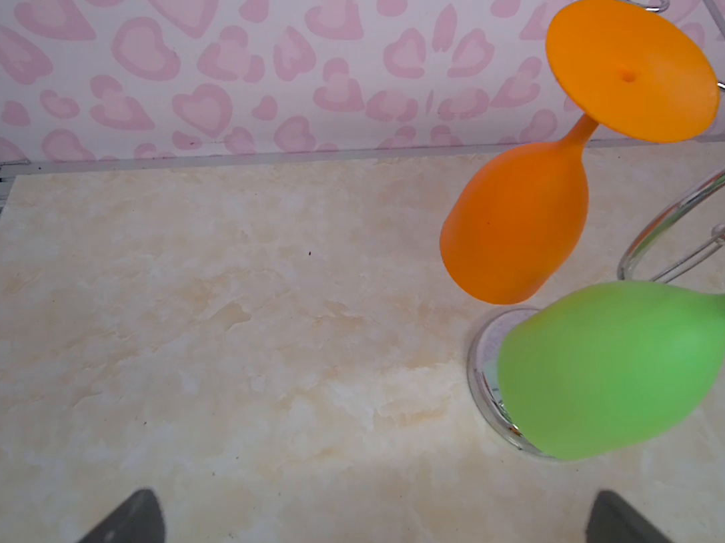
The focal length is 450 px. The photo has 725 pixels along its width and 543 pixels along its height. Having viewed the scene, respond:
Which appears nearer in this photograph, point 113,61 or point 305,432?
point 305,432

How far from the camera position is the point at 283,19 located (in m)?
0.514

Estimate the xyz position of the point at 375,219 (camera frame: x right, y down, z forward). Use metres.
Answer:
(0.017, -0.063, 0.577)

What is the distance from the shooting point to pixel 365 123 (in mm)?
641

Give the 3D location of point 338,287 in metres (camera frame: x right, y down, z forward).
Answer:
(-0.028, 0.017, 0.517)

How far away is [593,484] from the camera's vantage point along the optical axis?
42.1 cm

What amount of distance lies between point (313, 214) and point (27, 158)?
393mm

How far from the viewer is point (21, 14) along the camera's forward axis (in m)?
0.469

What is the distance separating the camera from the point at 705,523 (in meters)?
0.410

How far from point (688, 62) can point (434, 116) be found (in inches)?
18.76

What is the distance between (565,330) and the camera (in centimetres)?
22.7

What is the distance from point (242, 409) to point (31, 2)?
0.447 metres

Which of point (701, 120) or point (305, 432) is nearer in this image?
point (701, 120)

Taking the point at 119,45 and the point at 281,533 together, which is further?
the point at 119,45

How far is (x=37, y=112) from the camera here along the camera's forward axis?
0.554 m

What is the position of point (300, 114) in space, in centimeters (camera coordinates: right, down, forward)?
(-8.6, -20.2, 61.4)

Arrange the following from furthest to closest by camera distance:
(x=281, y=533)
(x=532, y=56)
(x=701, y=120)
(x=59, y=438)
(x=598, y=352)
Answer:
1. (x=532, y=56)
2. (x=59, y=438)
3. (x=281, y=533)
4. (x=598, y=352)
5. (x=701, y=120)

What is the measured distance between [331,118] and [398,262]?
22.5 cm

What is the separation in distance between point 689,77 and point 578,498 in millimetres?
359

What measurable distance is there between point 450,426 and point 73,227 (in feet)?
1.563

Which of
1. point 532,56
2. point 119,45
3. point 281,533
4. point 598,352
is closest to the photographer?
point 598,352

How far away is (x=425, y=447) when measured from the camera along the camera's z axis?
42.7 centimetres

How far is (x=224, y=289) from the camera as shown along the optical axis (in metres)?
0.504
